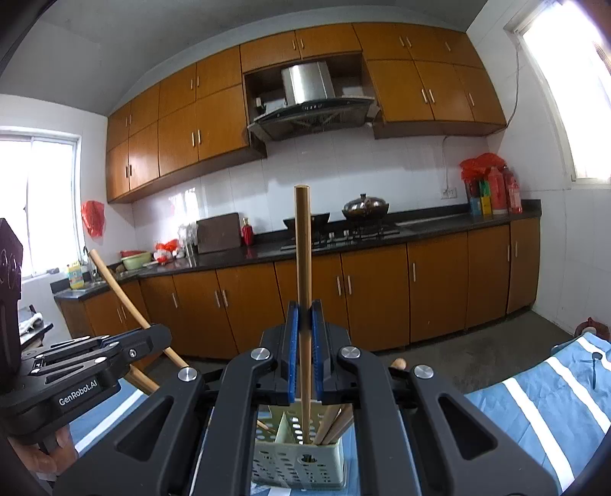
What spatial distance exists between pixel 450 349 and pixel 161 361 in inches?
82.56

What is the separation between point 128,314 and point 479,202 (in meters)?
2.740

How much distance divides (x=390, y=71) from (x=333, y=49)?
44.1 cm

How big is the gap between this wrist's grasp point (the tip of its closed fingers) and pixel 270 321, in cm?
132.9

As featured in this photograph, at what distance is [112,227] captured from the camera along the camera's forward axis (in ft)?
5.649

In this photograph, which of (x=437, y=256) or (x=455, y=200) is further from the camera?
(x=455, y=200)

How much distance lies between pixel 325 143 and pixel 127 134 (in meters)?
1.828

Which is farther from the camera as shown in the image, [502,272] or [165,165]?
[165,165]

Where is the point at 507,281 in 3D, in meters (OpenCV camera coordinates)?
(1.351, 0.228, 1.137)

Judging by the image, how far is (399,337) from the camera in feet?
4.259

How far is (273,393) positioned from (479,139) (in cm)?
235.4

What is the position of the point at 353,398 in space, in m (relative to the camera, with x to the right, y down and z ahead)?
(0.015, 0.049, 0.064)

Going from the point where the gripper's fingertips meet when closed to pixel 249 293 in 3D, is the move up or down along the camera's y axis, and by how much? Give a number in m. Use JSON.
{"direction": "down", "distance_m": 0.238}

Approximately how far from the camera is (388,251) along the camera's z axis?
122.5 centimetres

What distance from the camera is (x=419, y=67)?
1.184 meters

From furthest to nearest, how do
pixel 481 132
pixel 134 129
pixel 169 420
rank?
1. pixel 134 129
2. pixel 481 132
3. pixel 169 420

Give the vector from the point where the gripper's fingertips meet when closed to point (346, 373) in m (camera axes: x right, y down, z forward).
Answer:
(0.013, 0.006, -0.058)

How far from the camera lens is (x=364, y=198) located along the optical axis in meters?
1.433

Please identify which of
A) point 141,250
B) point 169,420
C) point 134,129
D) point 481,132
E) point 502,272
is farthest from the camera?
point 141,250

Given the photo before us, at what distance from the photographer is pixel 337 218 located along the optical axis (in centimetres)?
177.8

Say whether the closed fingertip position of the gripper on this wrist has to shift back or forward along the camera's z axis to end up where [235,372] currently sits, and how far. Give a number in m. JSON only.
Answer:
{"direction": "back", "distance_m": 0.063}

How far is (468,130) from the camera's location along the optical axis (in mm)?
1389

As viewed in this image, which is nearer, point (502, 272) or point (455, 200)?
point (502, 272)

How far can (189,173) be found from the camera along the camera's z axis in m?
1.674

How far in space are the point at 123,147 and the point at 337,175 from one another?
78.37 inches

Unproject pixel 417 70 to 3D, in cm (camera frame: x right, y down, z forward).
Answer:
(80.6, -127.2, 119.1)

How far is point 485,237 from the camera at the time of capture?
1129mm
